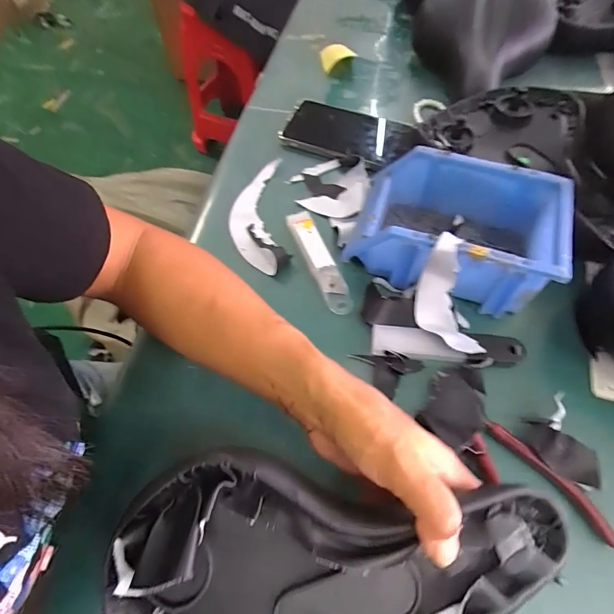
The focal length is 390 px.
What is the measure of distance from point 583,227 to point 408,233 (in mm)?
194

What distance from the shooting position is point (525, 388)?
1.114 feet

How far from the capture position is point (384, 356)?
344mm

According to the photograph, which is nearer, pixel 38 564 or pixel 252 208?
pixel 38 564

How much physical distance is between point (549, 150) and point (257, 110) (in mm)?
364

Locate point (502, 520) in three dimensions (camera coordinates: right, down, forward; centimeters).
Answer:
(10.3, 11.3, 20.7)

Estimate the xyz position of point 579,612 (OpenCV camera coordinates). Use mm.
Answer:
(175, 196, 252)

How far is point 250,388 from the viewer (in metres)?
0.274

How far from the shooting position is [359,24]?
0.743 m

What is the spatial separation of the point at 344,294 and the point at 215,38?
1353mm

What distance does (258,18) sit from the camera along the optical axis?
1.099 metres

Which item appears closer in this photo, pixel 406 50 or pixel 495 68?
pixel 495 68

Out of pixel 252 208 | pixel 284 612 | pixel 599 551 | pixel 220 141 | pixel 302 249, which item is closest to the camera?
pixel 284 612

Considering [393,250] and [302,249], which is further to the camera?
[302,249]

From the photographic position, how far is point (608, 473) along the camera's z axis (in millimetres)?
299

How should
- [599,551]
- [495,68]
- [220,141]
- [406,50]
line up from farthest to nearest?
1. [220,141]
2. [406,50]
3. [495,68]
4. [599,551]

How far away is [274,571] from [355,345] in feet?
0.625

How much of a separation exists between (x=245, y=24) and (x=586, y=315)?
48.77 inches

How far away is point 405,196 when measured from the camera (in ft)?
1.418

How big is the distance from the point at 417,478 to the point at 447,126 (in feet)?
1.301

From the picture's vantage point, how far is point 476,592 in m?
0.194

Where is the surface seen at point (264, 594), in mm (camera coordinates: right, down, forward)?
(-23, 152, 207)

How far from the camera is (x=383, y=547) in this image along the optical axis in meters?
0.203
